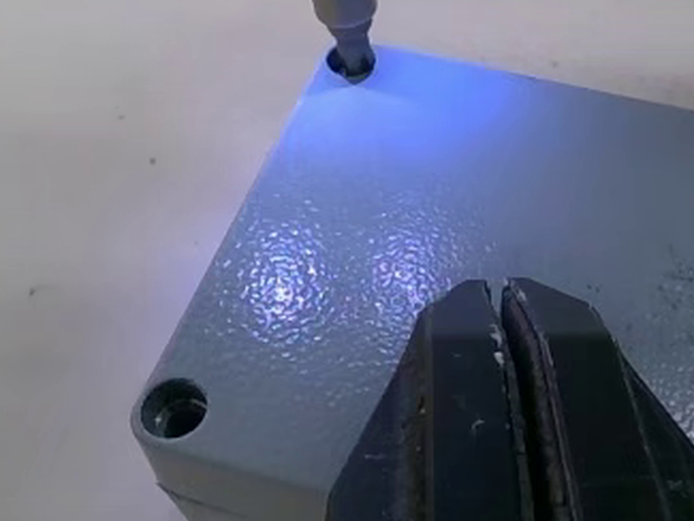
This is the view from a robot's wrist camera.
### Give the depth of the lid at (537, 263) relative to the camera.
4.3 in

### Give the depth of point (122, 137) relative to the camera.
7.7 in

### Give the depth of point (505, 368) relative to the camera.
3.1 in

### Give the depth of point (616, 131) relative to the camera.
4.8 in

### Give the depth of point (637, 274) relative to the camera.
4.2 in

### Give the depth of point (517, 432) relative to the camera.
2.8 in

